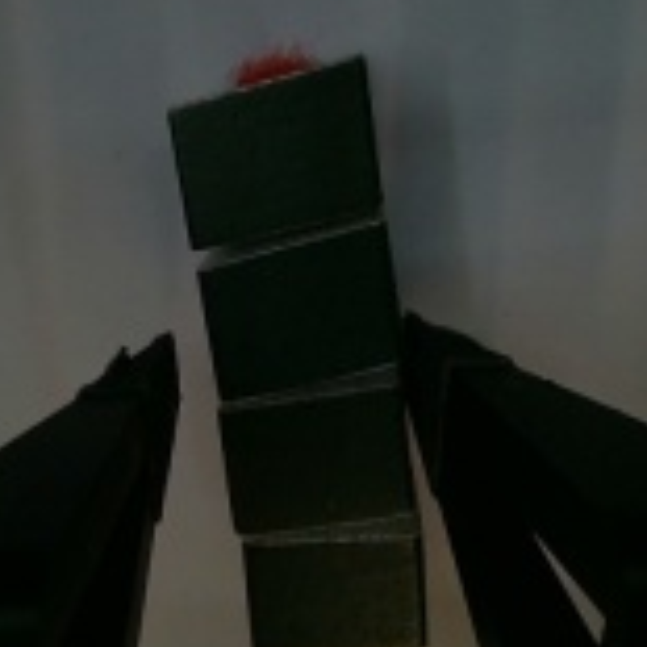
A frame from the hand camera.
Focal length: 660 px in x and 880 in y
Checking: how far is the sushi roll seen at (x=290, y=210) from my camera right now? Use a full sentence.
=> The z-distance from the camera to the sushi roll seen at (x=290, y=210) is 11.9 centimeters.
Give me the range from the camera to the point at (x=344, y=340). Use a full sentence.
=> From the look of it, the point at (x=344, y=340) is 12.1 centimeters from the camera.
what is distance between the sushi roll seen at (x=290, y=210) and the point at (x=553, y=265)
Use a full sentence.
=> In the real scene, the sushi roll seen at (x=290, y=210) and the point at (x=553, y=265) are separated by 6.0 centimeters, point to point.
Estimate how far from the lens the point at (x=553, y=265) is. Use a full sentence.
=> The camera's distance to the point at (x=553, y=265) comes out to 14.3 centimeters.
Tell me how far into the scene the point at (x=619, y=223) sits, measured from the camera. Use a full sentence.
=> The image puts the point at (x=619, y=223) at a depth of 14.1 centimeters.
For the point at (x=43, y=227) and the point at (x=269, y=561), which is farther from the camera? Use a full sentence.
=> Of the point at (x=43, y=227) and the point at (x=269, y=561), the one sitting further away is the point at (x=43, y=227).
